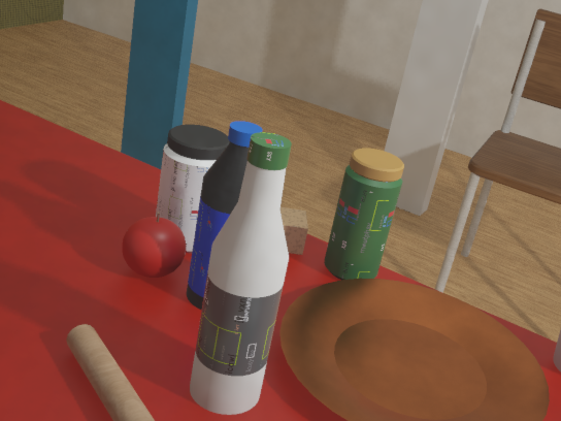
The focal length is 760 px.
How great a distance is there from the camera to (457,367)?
2.384 ft

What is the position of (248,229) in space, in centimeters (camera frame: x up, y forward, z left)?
(-1.4, 55.8, 2.4)

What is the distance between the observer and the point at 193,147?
782mm

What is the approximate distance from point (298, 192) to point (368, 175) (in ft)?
6.599

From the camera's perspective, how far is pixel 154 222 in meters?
0.766

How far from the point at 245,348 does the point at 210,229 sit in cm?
15.2

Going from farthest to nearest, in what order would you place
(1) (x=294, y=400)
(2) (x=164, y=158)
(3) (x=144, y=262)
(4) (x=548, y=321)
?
(4) (x=548, y=321)
(2) (x=164, y=158)
(3) (x=144, y=262)
(1) (x=294, y=400)

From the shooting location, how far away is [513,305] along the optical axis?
2.323 metres

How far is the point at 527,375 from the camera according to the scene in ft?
2.349

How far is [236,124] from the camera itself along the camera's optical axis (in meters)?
0.696

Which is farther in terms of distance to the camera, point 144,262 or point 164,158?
point 164,158

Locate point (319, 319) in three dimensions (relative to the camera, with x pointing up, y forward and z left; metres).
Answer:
(-0.108, 0.748, -0.038)

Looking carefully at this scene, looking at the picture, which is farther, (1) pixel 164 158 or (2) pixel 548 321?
(2) pixel 548 321

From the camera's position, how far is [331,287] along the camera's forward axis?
0.793 metres

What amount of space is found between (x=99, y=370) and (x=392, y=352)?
0.921ft

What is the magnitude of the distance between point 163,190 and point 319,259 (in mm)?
198

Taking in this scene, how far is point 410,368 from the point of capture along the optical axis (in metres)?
0.713

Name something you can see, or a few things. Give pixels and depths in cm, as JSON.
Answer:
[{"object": "jar", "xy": [364, 214], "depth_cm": 80.0}, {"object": "bottle", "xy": [243, 286], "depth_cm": 56.7}]
